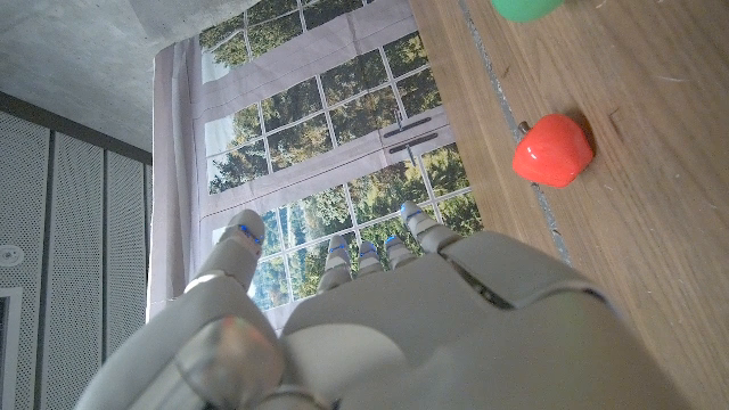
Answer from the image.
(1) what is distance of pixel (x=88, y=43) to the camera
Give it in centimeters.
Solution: 90 cm
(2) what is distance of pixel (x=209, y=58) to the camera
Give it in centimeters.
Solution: 87 cm
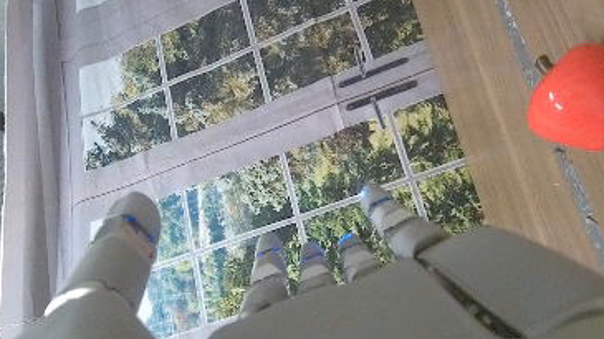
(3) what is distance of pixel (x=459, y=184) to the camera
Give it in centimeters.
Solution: 59 cm
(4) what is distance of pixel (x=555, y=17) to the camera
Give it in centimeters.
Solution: 30 cm
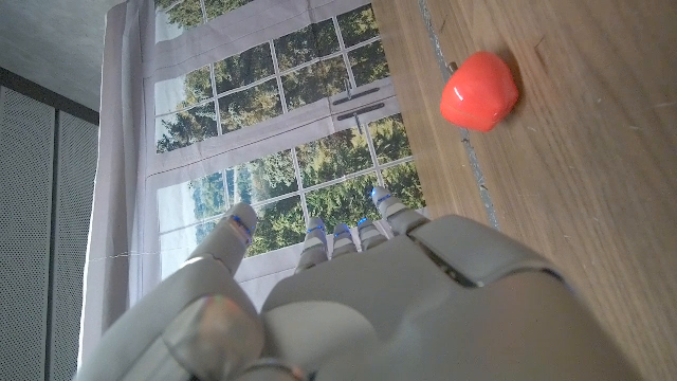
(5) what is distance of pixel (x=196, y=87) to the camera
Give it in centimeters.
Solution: 71 cm
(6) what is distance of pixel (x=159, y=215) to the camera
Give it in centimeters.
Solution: 63 cm
